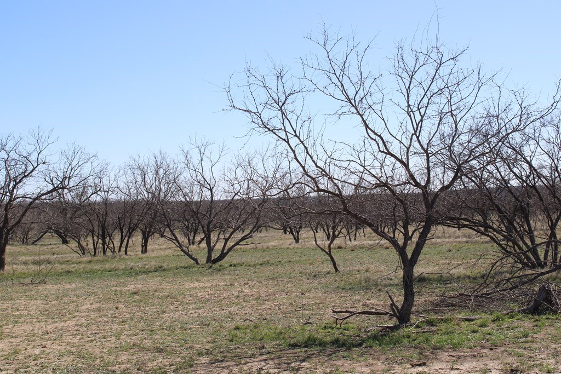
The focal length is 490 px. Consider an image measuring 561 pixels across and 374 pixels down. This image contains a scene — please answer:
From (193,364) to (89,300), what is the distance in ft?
26.5

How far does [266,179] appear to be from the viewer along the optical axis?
7.20 m

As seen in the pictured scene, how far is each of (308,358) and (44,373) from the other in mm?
3464

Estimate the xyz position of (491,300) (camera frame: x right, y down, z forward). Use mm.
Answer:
(3578, 1926, 8344)

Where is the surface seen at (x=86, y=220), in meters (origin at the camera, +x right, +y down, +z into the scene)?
(-14.92, 2.62, 37.84)

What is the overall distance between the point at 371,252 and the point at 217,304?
573 inches

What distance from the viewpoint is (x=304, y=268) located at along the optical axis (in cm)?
1970

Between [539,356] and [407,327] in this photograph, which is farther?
[407,327]

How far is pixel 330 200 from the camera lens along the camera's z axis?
1191 centimetres

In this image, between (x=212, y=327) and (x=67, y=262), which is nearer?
(x=212, y=327)

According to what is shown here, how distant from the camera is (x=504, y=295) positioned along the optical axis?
27.1ft

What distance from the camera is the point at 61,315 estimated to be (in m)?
11.3

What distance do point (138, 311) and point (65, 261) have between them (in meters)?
17.1

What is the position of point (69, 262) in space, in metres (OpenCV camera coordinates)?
(-11.18, 3.97, 26.00)

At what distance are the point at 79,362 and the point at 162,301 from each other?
593 centimetres

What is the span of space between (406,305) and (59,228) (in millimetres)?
24090

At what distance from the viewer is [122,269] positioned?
71.5 ft

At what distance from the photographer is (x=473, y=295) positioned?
27.1 feet

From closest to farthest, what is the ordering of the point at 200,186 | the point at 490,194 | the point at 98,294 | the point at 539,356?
1. the point at 539,356
2. the point at 490,194
3. the point at 98,294
4. the point at 200,186

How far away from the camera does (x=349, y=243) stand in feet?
96.4

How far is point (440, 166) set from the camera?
293 inches

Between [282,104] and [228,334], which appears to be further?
[228,334]

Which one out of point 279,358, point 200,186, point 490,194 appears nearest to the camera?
point 279,358
